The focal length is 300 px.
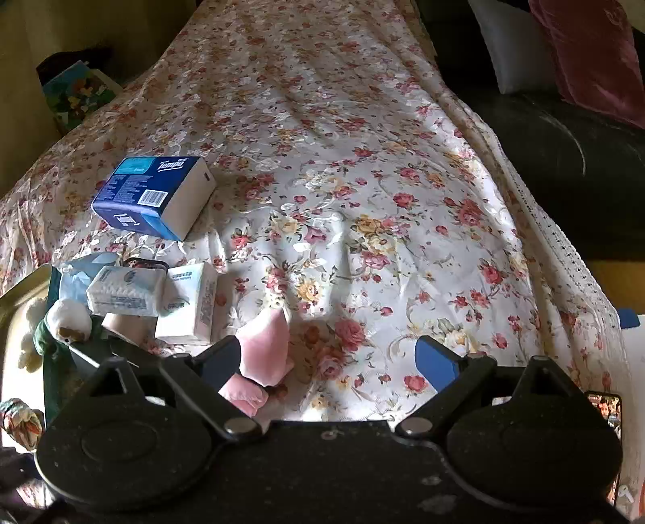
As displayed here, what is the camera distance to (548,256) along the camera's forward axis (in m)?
0.38

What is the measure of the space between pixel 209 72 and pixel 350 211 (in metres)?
0.59

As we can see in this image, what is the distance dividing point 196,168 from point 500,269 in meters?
0.34

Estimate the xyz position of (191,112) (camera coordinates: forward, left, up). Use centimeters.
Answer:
(50.8, 28.4, 31.0)

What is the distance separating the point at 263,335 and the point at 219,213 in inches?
7.95

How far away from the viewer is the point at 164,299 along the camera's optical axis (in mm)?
251

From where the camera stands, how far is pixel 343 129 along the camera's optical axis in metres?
0.43

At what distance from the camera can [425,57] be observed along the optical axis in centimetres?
59.1

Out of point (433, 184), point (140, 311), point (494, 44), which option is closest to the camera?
point (140, 311)

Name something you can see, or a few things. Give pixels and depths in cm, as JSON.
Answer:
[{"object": "blue Tempo tissue box", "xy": [156, 194], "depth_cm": 28.7}]

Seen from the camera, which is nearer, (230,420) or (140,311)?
(230,420)

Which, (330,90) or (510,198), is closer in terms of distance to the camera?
(510,198)

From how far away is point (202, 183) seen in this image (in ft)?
1.10

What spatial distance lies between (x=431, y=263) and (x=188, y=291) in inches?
8.75

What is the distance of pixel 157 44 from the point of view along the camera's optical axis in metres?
0.82

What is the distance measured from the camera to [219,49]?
2.029 ft

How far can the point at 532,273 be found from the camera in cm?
29.0

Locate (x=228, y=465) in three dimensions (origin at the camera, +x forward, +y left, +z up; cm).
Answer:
(4.4, 1.9, -3.7)
